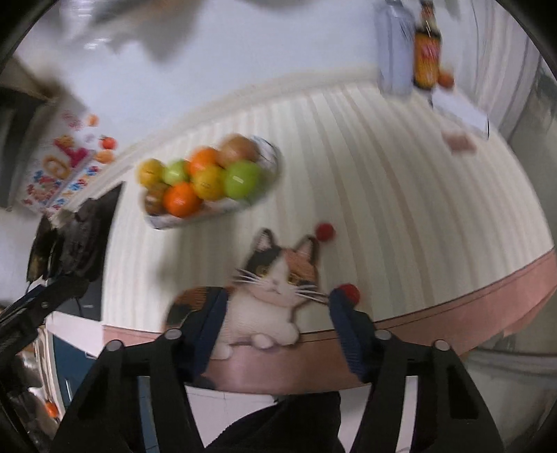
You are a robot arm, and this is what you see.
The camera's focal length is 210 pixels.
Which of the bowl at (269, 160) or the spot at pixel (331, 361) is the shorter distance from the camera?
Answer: The spot at pixel (331, 361).
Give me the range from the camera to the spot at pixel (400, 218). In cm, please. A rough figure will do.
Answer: Approximately 26 centimeters.
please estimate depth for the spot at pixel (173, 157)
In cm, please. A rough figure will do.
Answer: Approximately 46 centimeters.
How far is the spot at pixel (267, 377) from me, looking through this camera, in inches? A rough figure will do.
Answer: Approximately 9 inches.
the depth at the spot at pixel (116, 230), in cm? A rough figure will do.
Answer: Approximately 44 centimeters.
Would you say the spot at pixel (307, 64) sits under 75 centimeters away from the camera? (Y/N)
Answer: Y.
